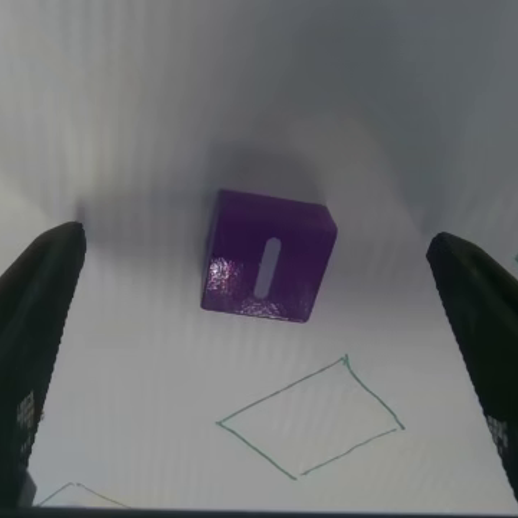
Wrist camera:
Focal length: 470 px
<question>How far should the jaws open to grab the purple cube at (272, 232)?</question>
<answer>3.0 cm</answer>
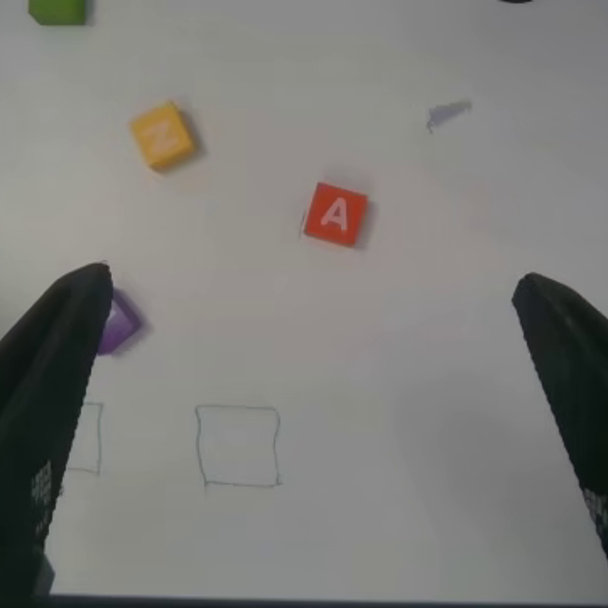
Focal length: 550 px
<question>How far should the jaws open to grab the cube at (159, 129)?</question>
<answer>2.9 cm</answer>
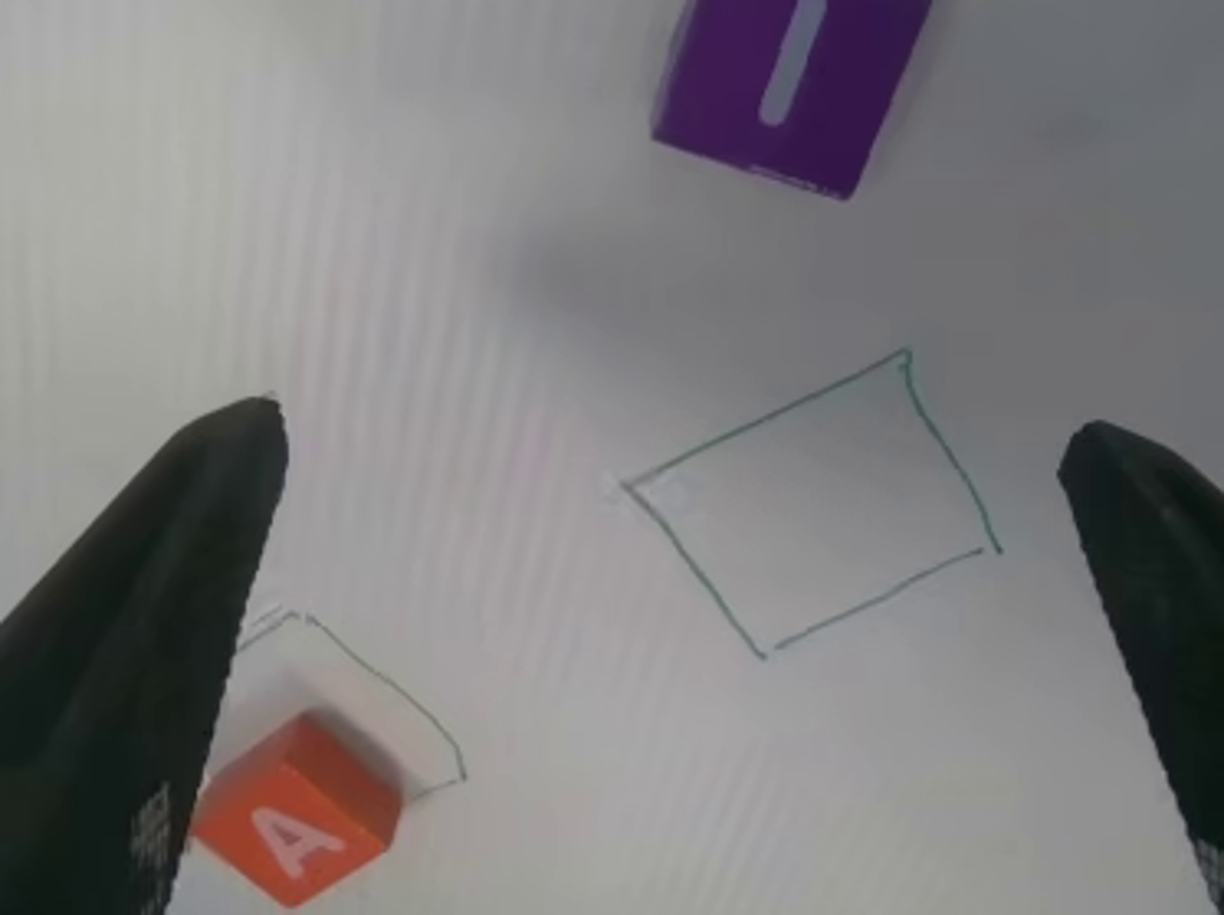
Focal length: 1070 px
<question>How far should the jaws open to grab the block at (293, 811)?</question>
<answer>3.3 cm</answer>
